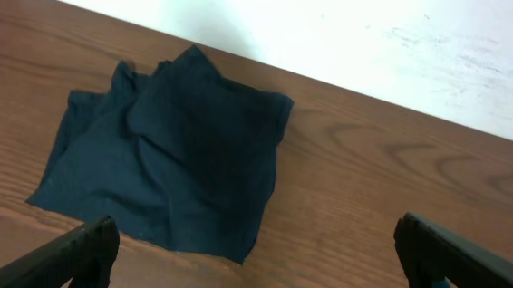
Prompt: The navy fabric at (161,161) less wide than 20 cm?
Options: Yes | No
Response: No

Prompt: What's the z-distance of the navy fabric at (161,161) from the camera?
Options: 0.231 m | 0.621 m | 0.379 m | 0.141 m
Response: 0.379 m

